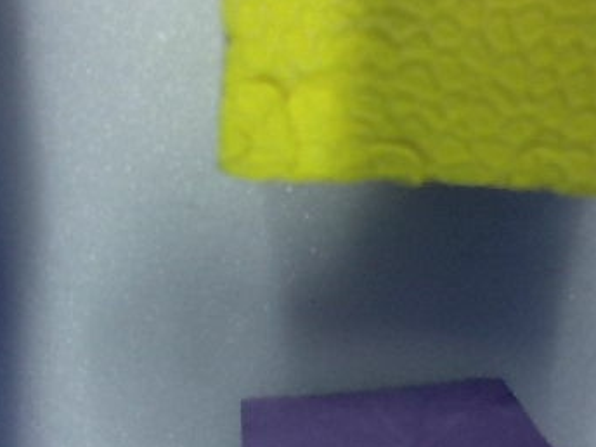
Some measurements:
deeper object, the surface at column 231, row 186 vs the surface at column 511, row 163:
surface at column 231, row 186
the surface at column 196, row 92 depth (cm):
16.6
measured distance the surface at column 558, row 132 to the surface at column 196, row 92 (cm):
8.5
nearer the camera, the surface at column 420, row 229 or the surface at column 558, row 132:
surface at column 558, row 132
